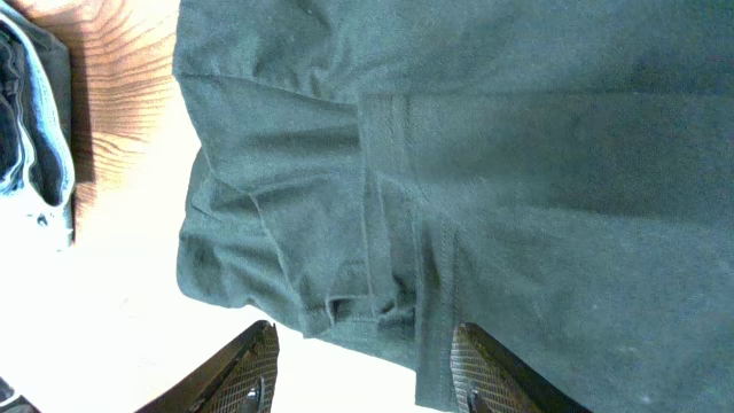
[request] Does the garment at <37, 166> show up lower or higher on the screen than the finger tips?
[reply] Higher.
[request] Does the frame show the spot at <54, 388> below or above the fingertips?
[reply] Below.
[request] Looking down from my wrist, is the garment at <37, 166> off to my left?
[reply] Yes.
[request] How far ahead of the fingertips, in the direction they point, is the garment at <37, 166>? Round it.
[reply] 10 inches.
